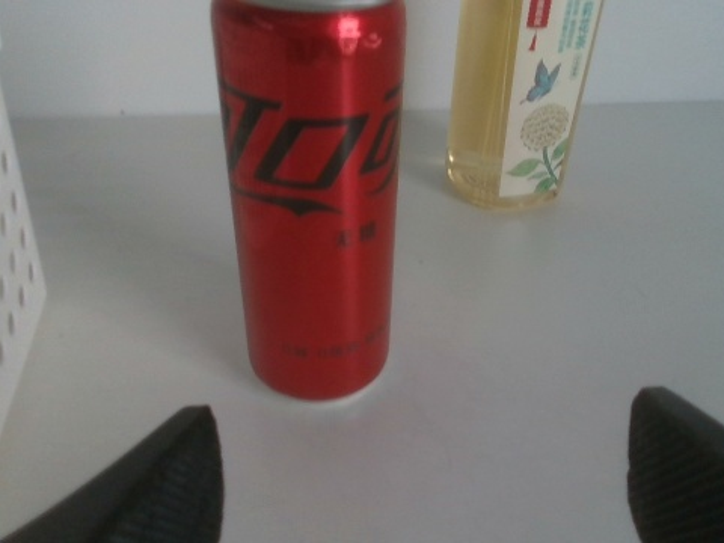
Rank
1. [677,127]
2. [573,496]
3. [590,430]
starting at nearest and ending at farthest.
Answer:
[573,496] < [590,430] < [677,127]

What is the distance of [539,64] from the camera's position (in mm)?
328

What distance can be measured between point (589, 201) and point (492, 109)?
0.094 meters

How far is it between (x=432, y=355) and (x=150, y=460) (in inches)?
7.71

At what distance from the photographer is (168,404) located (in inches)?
10.15

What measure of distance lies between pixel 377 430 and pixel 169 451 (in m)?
0.158

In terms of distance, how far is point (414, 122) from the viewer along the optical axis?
0.485 metres

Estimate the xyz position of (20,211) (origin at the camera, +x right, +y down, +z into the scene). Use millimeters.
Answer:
(-133, -23, 278)

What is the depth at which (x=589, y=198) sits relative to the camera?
0.402 m

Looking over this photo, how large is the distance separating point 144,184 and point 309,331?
196mm

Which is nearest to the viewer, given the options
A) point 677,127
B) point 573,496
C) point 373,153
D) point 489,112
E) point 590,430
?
point 373,153

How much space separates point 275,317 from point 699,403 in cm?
16.9

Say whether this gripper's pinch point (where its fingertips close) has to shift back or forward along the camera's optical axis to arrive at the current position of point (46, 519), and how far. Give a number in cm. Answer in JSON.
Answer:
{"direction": "back", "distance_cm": 3.4}

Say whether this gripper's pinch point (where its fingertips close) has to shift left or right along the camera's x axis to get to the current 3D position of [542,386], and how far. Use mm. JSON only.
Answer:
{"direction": "right", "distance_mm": 60}

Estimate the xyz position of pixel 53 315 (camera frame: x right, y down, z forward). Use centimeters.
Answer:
(-12.9, 1.9, 29.7)

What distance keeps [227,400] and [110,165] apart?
20.7cm

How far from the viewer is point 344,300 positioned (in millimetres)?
234

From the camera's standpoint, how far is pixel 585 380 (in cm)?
27.3

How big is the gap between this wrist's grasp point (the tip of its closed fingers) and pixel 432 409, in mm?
142

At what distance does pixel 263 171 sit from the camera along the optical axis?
20.1 cm

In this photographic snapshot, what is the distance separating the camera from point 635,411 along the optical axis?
111 mm

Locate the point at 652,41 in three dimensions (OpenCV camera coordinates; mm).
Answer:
(206, -164, 475)

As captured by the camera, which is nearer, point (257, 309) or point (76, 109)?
point (257, 309)

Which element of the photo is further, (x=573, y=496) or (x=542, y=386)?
(x=542, y=386)

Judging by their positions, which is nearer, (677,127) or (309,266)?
(309,266)

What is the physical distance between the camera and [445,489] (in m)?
0.229

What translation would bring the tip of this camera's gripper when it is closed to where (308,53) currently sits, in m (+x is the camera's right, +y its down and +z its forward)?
(-0.026, -0.087, 0.057)
